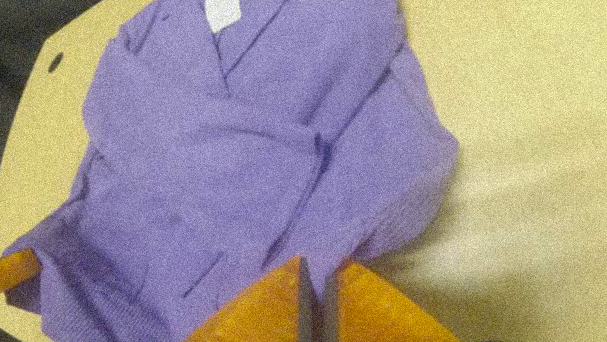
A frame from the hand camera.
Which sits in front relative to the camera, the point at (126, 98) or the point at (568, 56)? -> the point at (568, 56)
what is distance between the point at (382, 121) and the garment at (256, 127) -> ~9.1 centimetres
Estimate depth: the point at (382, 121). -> ~25.8 centimetres
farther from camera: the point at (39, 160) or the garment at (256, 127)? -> the point at (39, 160)
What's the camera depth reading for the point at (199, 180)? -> ~28.2 centimetres
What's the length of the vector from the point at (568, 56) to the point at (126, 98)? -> ~42.8 centimetres
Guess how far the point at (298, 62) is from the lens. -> ~31.8 centimetres
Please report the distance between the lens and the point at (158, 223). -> ~30.1 centimetres
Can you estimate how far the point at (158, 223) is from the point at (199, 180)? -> ~6.4 centimetres
